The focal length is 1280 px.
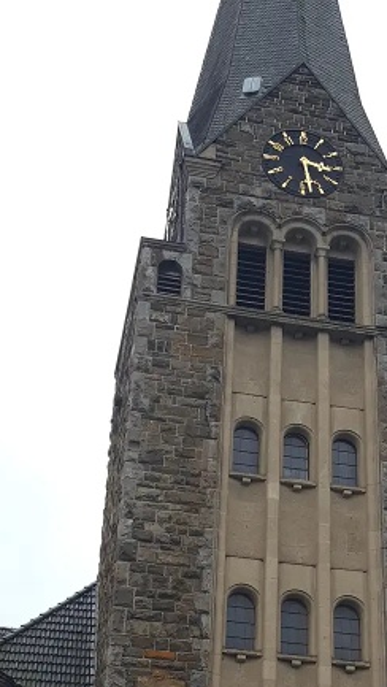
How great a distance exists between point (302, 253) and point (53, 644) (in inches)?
399

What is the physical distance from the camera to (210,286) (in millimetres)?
27322

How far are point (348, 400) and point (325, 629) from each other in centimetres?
523

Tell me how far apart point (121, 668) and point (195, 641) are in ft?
4.78

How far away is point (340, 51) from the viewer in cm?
3499

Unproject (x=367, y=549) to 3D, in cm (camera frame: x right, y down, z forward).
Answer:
(339, 400, 2468)

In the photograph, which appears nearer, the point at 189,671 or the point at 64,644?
the point at 189,671

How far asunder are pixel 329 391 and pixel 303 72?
8809 mm

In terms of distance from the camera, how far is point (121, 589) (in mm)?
23082

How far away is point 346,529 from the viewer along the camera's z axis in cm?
2490

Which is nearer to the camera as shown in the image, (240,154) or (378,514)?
(378,514)

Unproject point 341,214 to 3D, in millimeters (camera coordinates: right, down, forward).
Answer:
(3320, -2844, 29098)

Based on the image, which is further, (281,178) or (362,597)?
(281,178)

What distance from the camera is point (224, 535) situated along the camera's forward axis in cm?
2431

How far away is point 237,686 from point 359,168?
12.8 meters

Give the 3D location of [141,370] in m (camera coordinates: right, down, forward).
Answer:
(-1.02, 0.55, 25.74)

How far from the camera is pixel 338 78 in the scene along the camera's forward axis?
33.6 m

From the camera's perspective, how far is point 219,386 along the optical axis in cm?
2595

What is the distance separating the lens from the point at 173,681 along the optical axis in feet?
73.1

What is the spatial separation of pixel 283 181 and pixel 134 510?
9.11 meters

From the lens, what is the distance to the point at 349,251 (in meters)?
29.0
